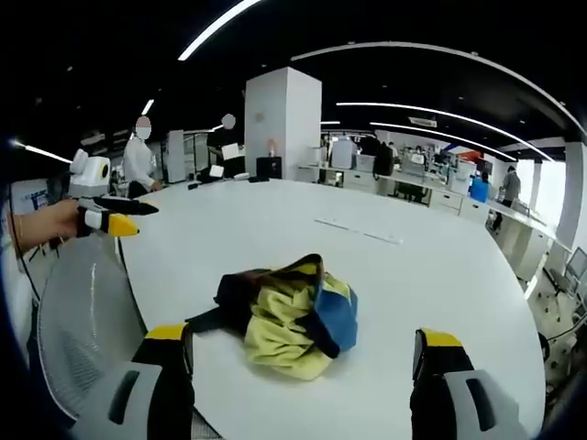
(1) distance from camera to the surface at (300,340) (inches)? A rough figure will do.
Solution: Close to 8 in.
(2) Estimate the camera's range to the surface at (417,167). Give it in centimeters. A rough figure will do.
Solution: The surface at (417,167) sits about 286 cm away.
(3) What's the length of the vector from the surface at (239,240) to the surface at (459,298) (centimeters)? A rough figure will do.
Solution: 56 cm
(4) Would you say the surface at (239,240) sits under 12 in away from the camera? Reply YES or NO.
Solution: NO
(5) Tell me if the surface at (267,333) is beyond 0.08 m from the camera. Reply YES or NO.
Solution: YES
